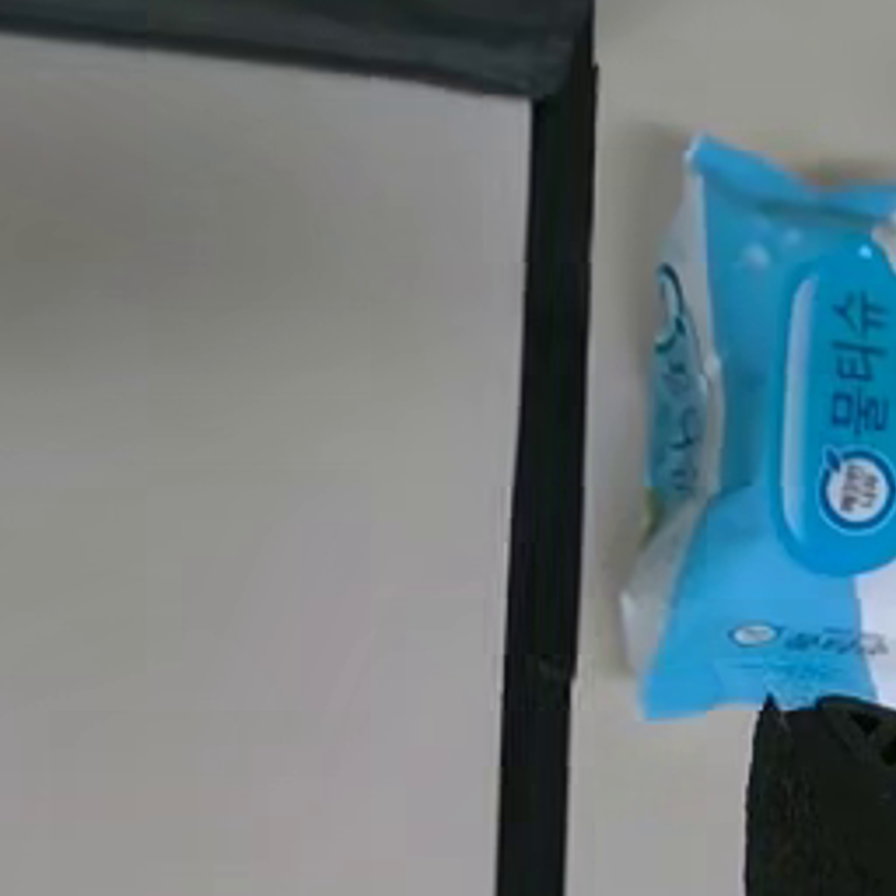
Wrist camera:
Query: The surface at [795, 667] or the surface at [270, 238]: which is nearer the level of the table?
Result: the surface at [270, 238]
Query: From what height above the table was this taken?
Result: about 34.9 cm
